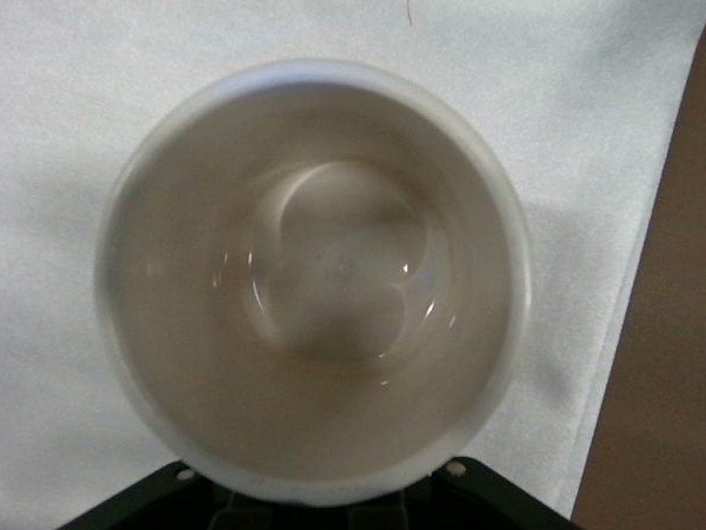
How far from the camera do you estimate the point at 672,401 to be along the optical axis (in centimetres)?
18.5

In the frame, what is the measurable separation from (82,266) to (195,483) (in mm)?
134

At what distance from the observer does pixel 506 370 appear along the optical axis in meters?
0.095

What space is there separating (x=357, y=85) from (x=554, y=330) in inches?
5.12

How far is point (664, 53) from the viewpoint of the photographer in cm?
17.5

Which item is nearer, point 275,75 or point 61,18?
point 275,75

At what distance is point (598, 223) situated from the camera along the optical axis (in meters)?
0.179

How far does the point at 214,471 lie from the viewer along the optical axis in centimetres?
9.8

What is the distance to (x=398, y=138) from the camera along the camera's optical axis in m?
0.135

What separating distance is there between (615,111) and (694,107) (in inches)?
1.36

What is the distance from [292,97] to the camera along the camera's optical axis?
105 mm

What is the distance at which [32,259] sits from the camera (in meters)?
0.203

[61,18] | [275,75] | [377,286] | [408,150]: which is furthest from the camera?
[61,18]

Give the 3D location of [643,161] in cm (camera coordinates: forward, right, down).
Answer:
(17.7, 11.6, -4.1)

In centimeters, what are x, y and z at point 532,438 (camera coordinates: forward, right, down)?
(18.4, 7.3, 7.1)

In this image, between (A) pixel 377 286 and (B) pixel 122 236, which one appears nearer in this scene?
(B) pixel 122 236

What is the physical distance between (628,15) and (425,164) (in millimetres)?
112

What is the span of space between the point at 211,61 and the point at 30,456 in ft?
0.621

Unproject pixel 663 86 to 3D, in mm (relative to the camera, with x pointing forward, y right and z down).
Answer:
(176, 123, -71)

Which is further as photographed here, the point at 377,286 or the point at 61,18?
the point at 61,18

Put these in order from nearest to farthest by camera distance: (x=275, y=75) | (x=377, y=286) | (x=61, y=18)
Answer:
(x=275, y=75) < (x=377, y=286) < (x=61, y=18)

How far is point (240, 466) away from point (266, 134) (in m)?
0.083

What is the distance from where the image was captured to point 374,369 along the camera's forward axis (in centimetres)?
17.8
